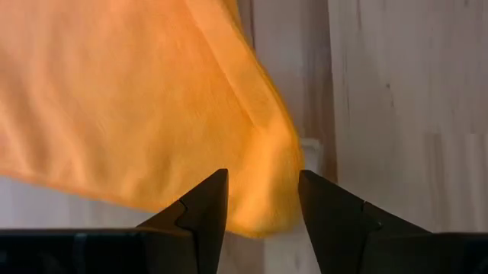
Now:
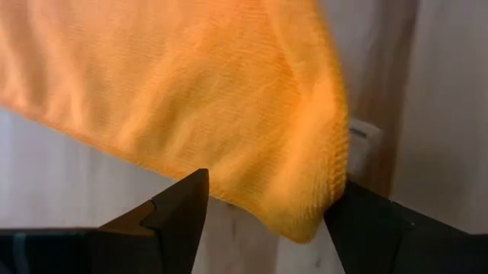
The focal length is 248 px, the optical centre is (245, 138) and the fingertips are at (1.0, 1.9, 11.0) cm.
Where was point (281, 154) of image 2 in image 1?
[255, 177]
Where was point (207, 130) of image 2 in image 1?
[195, 171]
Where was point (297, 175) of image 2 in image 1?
[270, 188]
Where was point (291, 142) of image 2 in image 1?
[264, 165]
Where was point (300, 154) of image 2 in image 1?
[271, 172]
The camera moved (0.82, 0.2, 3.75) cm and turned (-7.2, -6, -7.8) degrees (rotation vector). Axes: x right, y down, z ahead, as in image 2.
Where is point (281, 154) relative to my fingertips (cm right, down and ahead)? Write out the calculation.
Same point in image 1: (255, 177)
Lens distortion: small
Corrected for the turn = (255, 177) rotated by (7.2, 6, 7.8) degrees = (278, 149)
Parallax in y = 149 - 154 = -5 px, too small to triangulate
Depth by eye ≈ 10.6 cm
Right of the camera = (x - centre x) * depth / focal length = (281 - 245) * 10.6 / 248 = 1.5 cm
Down from the camera = (y - centre y) * depth / focal length = (154 - 138) * 10.6 / 248 = 0.7 cm
From the fingertips = (right, down, depth) - fingertips = (1.5, 0.7, 10.6) - (1.0, 1.9, 11.0) = (0.5, -1.2, -0.4) cm
Between the fingers? maybe
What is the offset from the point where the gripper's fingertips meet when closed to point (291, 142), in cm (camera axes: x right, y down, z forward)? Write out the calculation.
Same point in image 1: (264, 165)
Lens distortion: small
Corrected for the turn = (264, 165) rotated by (7.2, 6, 7.8) degrees = (288, 138)
Parallax in y = 138 - 142 = -4 px, too small to triangulate
Depth by eye ≈ 10.3 cm
Right of the camera = (x - centre x) * depth / focal length = (291 - 245) * 10.3 / 248 = 1.9 cm
Down from the camera = (y - centre y) * depth / focal length = (142 - 138) * 10.3 / 248 = 0.2 cm
From the fingertips = (right, down, depth) - fingertips = (1.9, 0.2, 10.3) - (1.0, 1.9, 11.0) = (0.9, -1.7, -0.7) cm
Between the fingers? no
